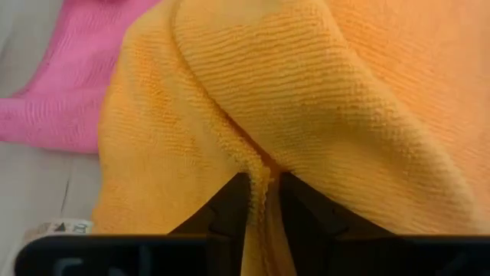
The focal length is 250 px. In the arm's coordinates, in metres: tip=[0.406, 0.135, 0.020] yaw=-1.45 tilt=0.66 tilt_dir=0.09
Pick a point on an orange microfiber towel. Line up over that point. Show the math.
Orange microfiber towel: at (264, 87)
Spot straight below the gripper: (266, 181)
Error right in the picture ≈ -0.004 m
Error up in the picture ≈ 0.030 m
Picture right, in the arm's axes = (cos(yaw), sin(yaw)) = (cos(-1.45), sin(-1.45)) = (0.121, -0.993)
Picture up, in the arm's axes = (-sin(yaw), cos(yaw)) = (0.993, 0.121)
Move = error right × picture right + error up × picture up = -0.004 × (0.121, -0.993) + 0.030 × (0.993, 0.121) = (0.029, 0.008) m
Goal = tip + move = (0.406, 0.135) + (0.029, 0.008) = (0.435, 0.143) m
Length of the move = √(0.029² + 0.008²) = 0.030 m
Lined up before moving (within 0.02 m)? 0.030 ≥ 0.02, so no
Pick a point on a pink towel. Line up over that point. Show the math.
Pink towel: at (50, 112)
Spot straight below the gripper: (266, 181)
Error right in the picture ≈ -0.112 m
Error up in the picture ≈ 0.037 m
Picture right, in the arm's axes = (cos(yaw), sin(yaw)) = (cos(-1.45), sin(-1.45)) = (0.121, -0.993)
Picture up, in the arm's axes = (-sin(yaw), cos(yaw)) = (0.993, 0.121)
Move = error right × picture right + error up × picture up = -0.112 × (0.121, -0.993) + 0.037 × (0.993, 0.121) = (0.023, 0.116) m
Goal = tip + move = (0.406, 0.135) + (0.023, 0.116) = (0.429, 0.251) m
Length of the move = √(0.023² + 0.116²) = 0.118 m
Lined up before moving (within 0.02 m)? 0.118 ≥ 0.02, so no
